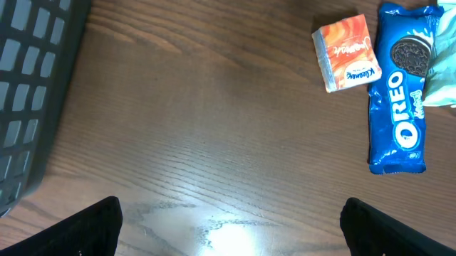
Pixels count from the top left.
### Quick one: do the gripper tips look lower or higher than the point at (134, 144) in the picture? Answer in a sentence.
In the picture, the gripper tips appear lower than the point at (134, 144).

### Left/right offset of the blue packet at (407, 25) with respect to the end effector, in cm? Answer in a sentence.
The lateral shift required before the jaws line up with the blue packet at (407, 25) is 19.2 cm to the right.

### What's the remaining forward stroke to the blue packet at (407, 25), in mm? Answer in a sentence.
The approach-axis offset between the TCP and the blue packet at (407, 25) is 200 mm.

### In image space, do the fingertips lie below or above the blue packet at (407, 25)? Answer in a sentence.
The fingertips appear below the blue packet at (407, 25) in the image.

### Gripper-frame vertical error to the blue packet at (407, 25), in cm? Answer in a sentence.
The TCP, moving up or down in the tool frame to center on the blue packet at (407, 25), needs to go 6.3 cm up.

